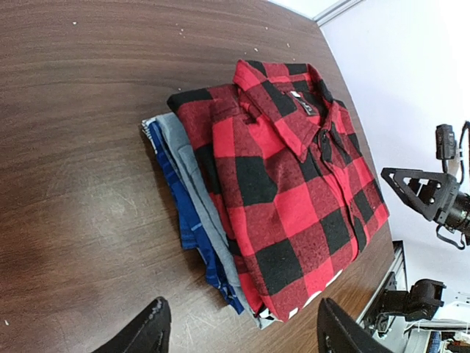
Input: aligned with the grey shirt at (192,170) within 2.1 centimeters? Yes or no?
Output: no
Input: Which way, and how far, should the hand shift sideways to be centered on the red-and-black flannel in cm?
Output: right by 4.3 centimeters
Input: What advance is still needed to bring the fingertips level with the grey shirt in cm?
Output: 13.3 centimeters
Input: How far past the fingertips, in the pointing direction, is the red-and-black flannel in cm?
Output: 12.9 centimeters
